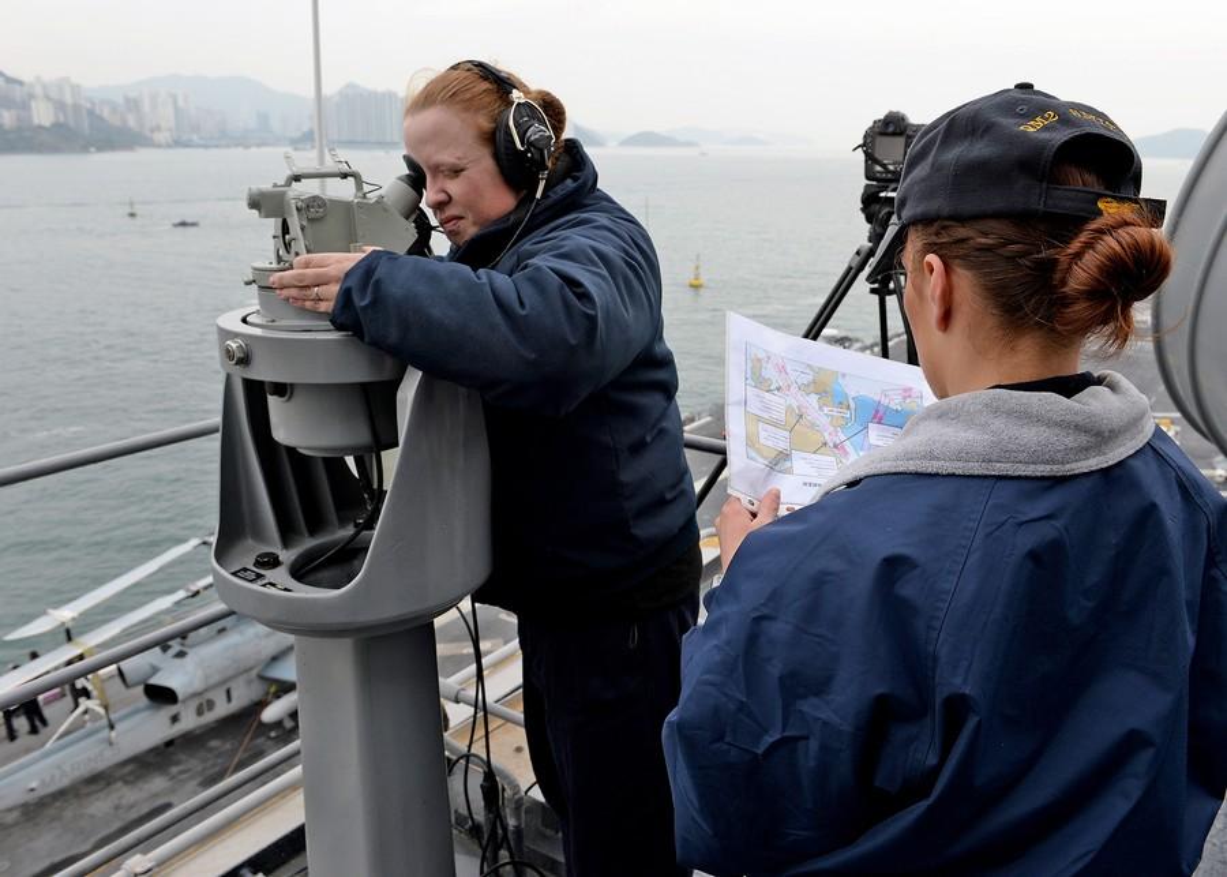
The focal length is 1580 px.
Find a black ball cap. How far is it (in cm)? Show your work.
Pixel: (1012, 167)
Edge pixels: (900, 183), (1132, 147)
Apparent size = sqrt((1132 - 900)^2 + (183 - 147)^2) = 235 px
Real size ≈ 23.6 cm
Depth = focal length * real size / apparent size = 1580 * 23.6 / 235 = 158.7 cm
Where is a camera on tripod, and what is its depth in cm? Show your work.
Pixel: (884, 167)
Edge pixels: (871, 240), (895, 109)
Apparent size = sqrt((895 - 871)^2 + (240 - 109)^2) = 133 px
Real size ≈ 26.7 cm
Depth = focal length * real size / apparent size = 1580 * 26.7 / 133 = 317.2 cm
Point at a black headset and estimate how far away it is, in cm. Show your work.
Pixel: (518, 132)
Edge pixels: (484, 62), (540, 195)
Apparent size = sqrt((540 - 484)^2 + (195 - 62)^2) = 144 px
Real size ≈ 20.3 cm
Depth = focal length * real size / apparent size = 1580 * 20.3 / 144 = 222.7 cm
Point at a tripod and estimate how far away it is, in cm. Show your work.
Pixel: (832, 303)
Edge pixels: (695, 505), (892, 188)
Apparent size = sqrt((892 - 695)^2 + (505 - 188)^2) = 373 px
Real size ≈ 73.2 cm
Depth = focal length * real size / apparent size = 1580 * 73.2 / 373 = 310.1 cm
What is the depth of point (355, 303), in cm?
198.6
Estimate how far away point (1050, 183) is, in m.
1.556
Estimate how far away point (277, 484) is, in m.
2.345
